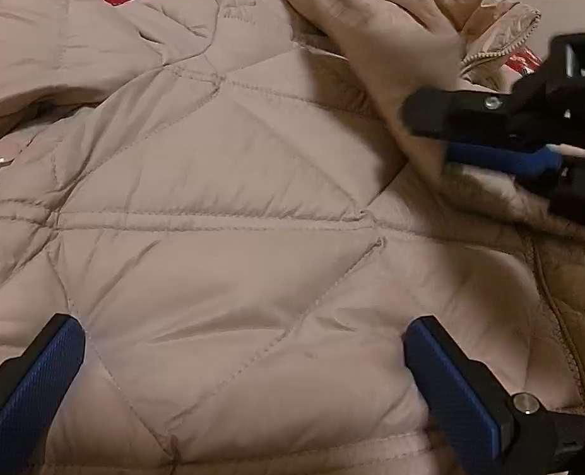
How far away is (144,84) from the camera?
0.143m

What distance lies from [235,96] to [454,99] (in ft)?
0.315

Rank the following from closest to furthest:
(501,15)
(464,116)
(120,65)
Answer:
(464,116) → (120,65) → (501,15)

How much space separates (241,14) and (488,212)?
0.664ft

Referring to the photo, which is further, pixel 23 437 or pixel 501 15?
pixel 501 15

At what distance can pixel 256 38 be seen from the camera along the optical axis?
0.717 ft

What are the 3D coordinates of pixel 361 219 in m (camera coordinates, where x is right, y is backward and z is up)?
(0.026, -0.142, 0.006)

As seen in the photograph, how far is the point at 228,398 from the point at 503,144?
0.111 m

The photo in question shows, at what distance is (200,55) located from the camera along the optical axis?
0.601 ft

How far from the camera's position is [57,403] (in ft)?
0.254

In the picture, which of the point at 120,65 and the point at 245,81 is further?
the point at 245,81

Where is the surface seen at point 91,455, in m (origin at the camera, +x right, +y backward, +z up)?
(-0.048, -0.078, -0.057)

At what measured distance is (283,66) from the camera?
0.204 meters

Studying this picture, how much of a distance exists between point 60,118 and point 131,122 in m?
0.031

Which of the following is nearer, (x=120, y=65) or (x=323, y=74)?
(x=120, y=65)

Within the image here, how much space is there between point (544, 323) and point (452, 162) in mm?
90

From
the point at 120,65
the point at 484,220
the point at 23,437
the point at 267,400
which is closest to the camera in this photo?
the point at 23,437

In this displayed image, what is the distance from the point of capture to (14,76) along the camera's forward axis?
11.6 cm

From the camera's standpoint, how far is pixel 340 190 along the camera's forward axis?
0.487ft

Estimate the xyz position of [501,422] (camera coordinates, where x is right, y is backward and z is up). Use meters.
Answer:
(0.045, -0.066, -0.039)

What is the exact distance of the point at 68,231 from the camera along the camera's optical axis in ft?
0.360

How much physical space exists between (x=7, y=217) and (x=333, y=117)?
0.149 metres

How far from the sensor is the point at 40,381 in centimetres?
7.1
